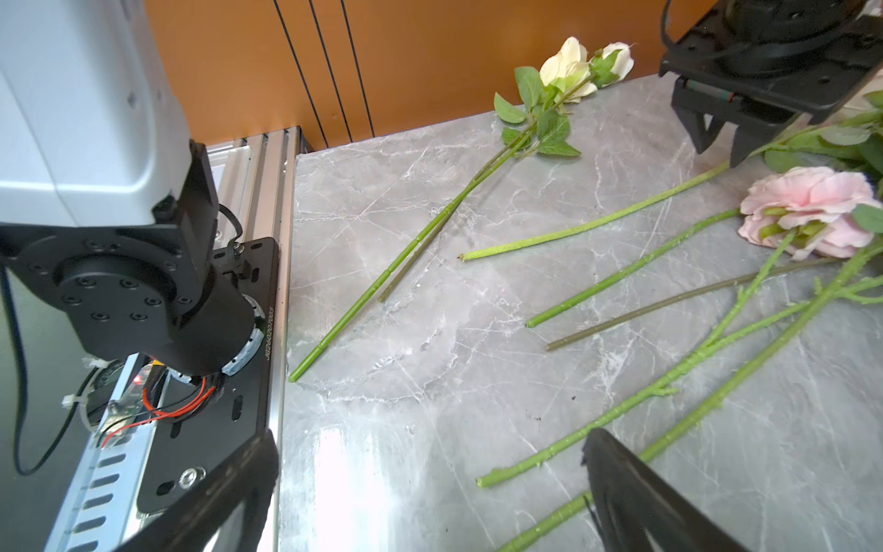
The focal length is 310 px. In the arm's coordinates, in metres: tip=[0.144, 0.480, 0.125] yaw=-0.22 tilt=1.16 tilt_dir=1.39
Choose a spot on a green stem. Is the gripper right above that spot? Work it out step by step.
Green stem: pixel (731, 213)
Going straight down, the gripper lands at: (445, 489)
Offset right in the picture ≈ 0.262 m
Offset up in the picture ≈ 0.186 m
Picture right, in the arm's axes = (cos(yaw), sin(yaw)) = (cos(-0.22), sin(-0.22)) = (0.976, -0.218)
Picture up, in the arm's axes = (-sin(yaw), cos(yaw)) = (0.218, 0.976)
Move = offset right * picture right + offset up * picture up = 0.262 * (0.976, -0.218) + 0.186 * (0.218, 0.976) = (0.296, 0.124) m
Target = tip + move = (0.144, 0.480) + (0.296, 0.124) = (0.440, 0.604) m
Length of the move = sqrt(0.296^2 + 0.124^2) = 0.321 m
Lined up (within 0.02 m)? 0.321 >= 0.02, so no
